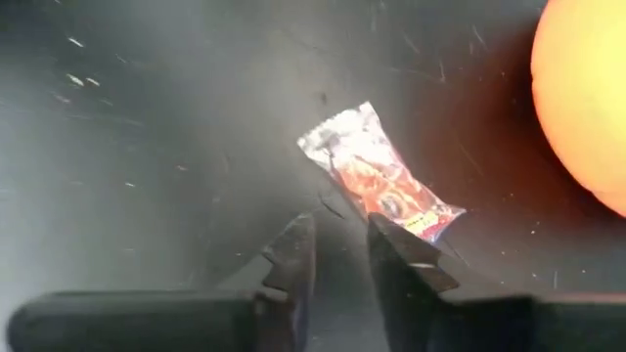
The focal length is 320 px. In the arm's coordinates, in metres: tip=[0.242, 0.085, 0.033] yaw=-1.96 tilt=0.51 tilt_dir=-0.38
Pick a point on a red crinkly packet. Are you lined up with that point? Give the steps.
Red crinkly packet: at (377, 186)
Spot straight below the gripper: (335, 225)
Gap right in the image ~ 0.021 m
Gap up in the image ~ 0.018 m
Image right, in the arm's axes = (cos(yaw), sin(yaw)) = (cos(-1.96), sin(-1.96)) = (-0.379, -0.925)
Image up, in the arm's axes = (-sin(yaw), cos(yaw)) = (0.925, -0.379)
Move = gap right * image right + gap up * image up = 0.021 * (-0.379, -0.925) + 0.018 * (0.925, -0.379) = (0.009, -0.026) m
Target = tip + move = (0.242, 0.085) + (0.009, -0.026) = (0.251, 0.059) m
Length of the move = sqrt(0.009**2 + (-0.026)**2) = 0.028 m
Lined up (within 0.02 m)? 0.028 >= 0.02, so no
